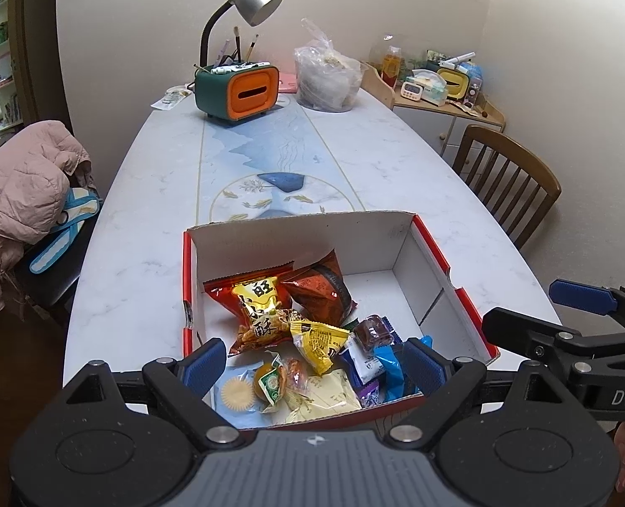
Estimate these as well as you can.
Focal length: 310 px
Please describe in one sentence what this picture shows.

A black gripper is positioned in front of an open box of assorted packaged snacks on a pale table, with a lamp and various household items in the background.

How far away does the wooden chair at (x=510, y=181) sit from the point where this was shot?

Around 1.029 m

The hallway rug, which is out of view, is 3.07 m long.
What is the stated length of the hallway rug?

3.07 m

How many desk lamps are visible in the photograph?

There is one desk lamp visible.

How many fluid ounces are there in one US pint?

There are 16 US fluid ounces in one US pint.

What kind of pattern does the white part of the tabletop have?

It has a marble-like pattern with faint grey veins.

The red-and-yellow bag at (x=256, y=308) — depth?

Around 0.311 m

